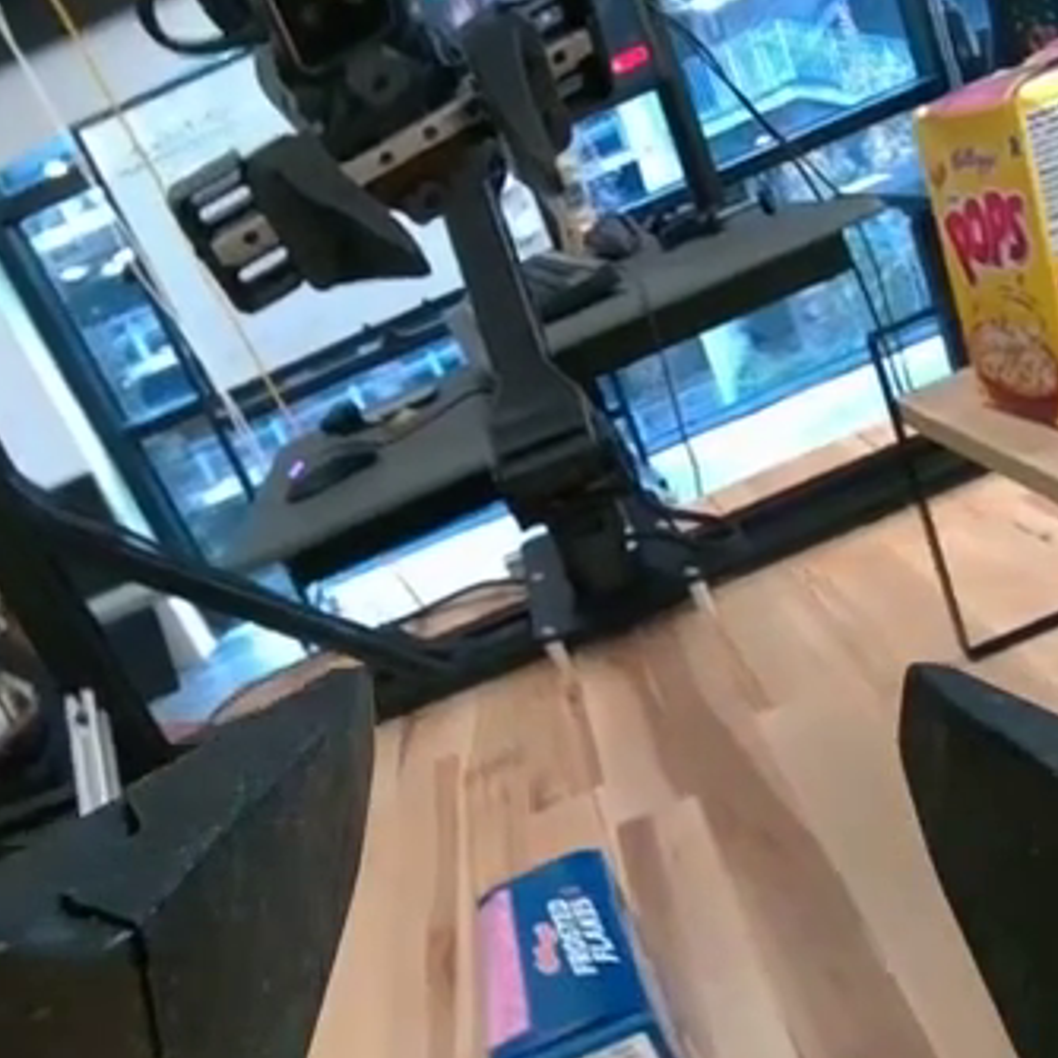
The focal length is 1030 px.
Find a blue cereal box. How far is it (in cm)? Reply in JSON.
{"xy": [571, 993], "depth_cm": 25.7}
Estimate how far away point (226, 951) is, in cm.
7.1
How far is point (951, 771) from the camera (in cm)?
9.4
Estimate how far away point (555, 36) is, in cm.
41.3
